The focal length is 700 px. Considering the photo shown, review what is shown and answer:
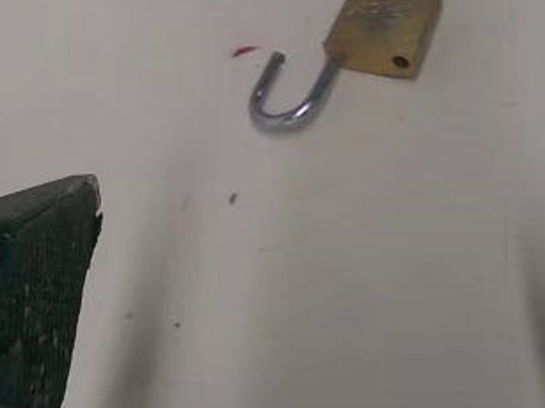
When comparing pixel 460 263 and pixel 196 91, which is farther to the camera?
pixel 196 91

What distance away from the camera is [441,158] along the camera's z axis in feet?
0.491

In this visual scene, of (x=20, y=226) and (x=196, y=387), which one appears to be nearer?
(x=20, y=226)

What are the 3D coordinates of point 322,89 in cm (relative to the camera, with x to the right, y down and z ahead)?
(1.2, -2.7, 16.5)

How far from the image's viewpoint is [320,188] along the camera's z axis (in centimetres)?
15.3

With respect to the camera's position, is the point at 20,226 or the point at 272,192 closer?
the point at 20,226

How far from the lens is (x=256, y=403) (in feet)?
0.442

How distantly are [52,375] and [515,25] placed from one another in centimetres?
12.8

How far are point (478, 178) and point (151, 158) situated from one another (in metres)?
0.076

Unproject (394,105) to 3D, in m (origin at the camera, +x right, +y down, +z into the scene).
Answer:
(0.028, -0.023, 0.159)

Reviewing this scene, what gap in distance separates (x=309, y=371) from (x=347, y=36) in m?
0.078

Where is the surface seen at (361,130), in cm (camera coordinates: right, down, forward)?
(2.0, -1.7, 15.8)

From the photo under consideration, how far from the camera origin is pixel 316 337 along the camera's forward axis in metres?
0.138

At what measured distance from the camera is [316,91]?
165 millimetres

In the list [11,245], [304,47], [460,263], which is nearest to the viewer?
[11,245]

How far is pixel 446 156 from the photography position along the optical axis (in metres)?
0.149

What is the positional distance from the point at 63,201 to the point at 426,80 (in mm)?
98

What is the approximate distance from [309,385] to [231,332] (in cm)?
1.9

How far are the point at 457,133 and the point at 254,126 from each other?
1.84 inches

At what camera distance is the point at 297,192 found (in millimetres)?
154

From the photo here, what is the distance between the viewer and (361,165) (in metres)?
0.154

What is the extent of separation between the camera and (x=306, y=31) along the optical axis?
0.576 feet

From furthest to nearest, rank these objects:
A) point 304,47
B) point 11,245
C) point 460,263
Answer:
1. point 304,47
2. point 460,263
3. point 11,245
